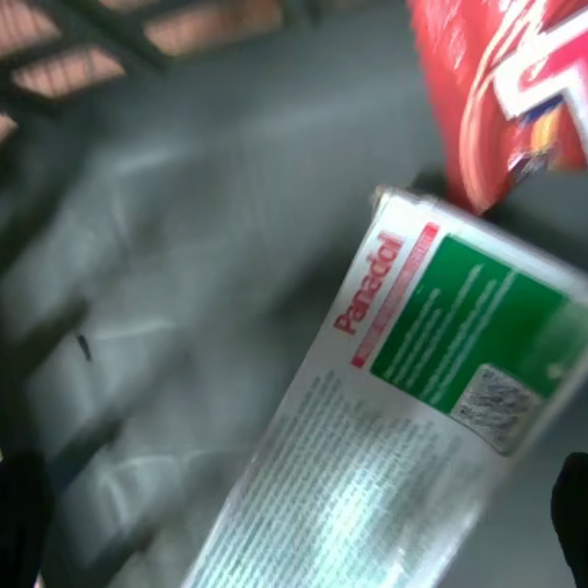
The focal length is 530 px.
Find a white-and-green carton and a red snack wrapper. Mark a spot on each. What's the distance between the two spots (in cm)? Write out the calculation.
White-and-green carton: at (469, 332), depth ≈ 10.7 cm
Red snack wrapper: at (582, 84), depth ≈ 9.6 cm
Offset across the image ≈ 4.9 cm
Depth offset = 10.7 - 9.6 = 1.1 cm
Distance = √(offset across the image² + depth offset²) = √(4.9² + 1.1²) = 5.0 cm
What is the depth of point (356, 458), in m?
0.117
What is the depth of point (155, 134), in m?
0.136
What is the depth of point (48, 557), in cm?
15.4
